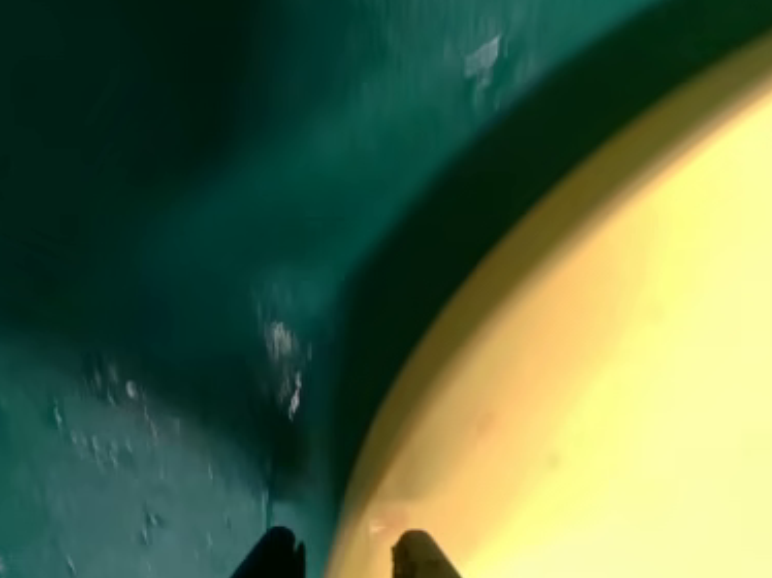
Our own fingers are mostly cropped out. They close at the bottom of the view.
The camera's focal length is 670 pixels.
> Which way is the yellow plate at pixel (682, 457) from the fingertips, left or right, and how far?
5.3 cm right
> how far forward must the claw go to be level with the yellow plate at pixel (682, 457)
approx. 1.4 cm
